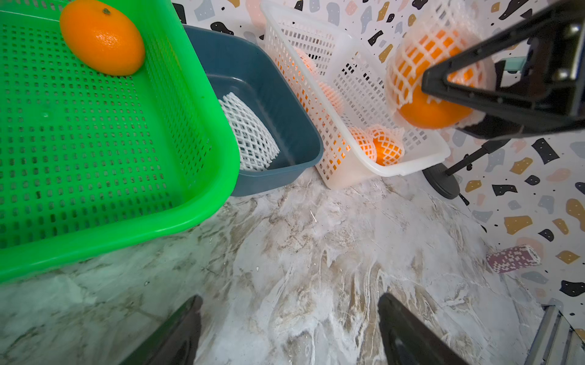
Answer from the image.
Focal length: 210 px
Q1. Suppose the round netted orange at <428, 104> was the goal and the gripper had been traveling to the left as the camera sees it. Has it overshot or stopped short?
A1. overshot

Q2. Counting everything to the gripper's right as seen by the camera, is the round netted orange at <428, 104> one of the things counted?
A2. yes

